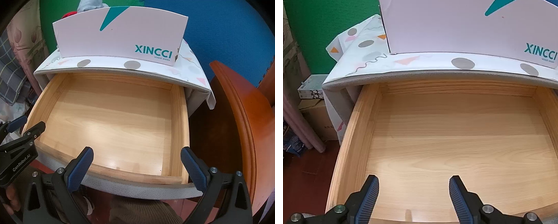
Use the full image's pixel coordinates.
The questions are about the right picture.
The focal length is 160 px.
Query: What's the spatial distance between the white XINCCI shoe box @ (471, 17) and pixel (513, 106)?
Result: Roughly 244 mm
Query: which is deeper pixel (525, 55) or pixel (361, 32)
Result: Pixel (361, 32)
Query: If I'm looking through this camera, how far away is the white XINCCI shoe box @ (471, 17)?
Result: Roughly 177 mm
